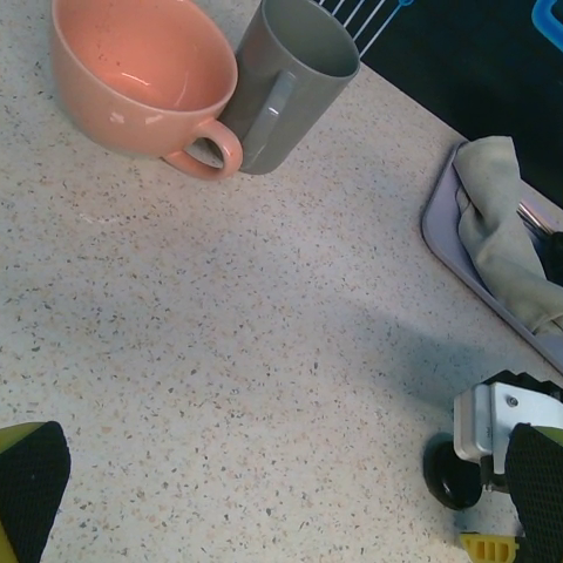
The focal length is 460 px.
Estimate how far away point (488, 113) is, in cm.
58.2
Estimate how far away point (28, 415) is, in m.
0.238
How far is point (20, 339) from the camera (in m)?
0.251
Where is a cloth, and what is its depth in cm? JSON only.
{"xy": [493, 233], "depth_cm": 46.9}
